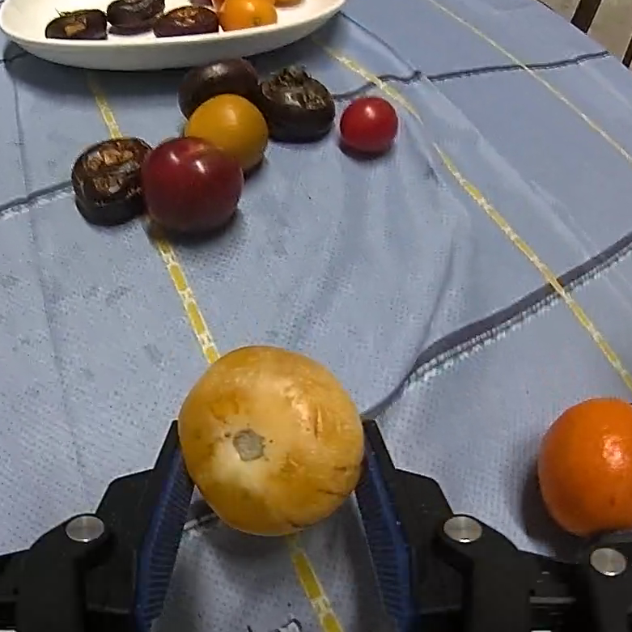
Prompt: Using screen coordinates where y increases downward, is the dy needed to move a cursor from the dark red fruit @ (190, 182) to the yellow fruit @ (269, 441) negative or positive?
Response: positive

Prompt: A gripper starting at the camera moves straight at a fixed speed. Which of the yellow fruit @ (269, 441) or the dark red fruit @ (190, 182) takes more time to reach?
Response: the dark red fruit

Prompt: Should a planner that only sees the right half of the picture be able to grasp the white dish @ (85, 44)?
Response: no

Prompt: If the image is covered over from the bottom upward, is the dark red fruit @ (190, 182) hidden before the yellow fruit @ (269, 441)?
Response: no

